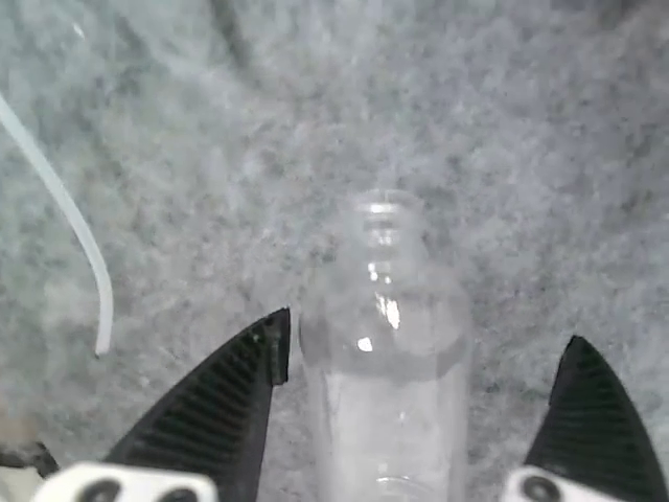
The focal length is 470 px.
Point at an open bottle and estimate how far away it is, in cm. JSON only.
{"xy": [386, 357], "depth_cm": 13.3}
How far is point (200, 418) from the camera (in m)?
0.092
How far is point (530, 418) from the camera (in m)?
0.156
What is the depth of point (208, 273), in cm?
13.1
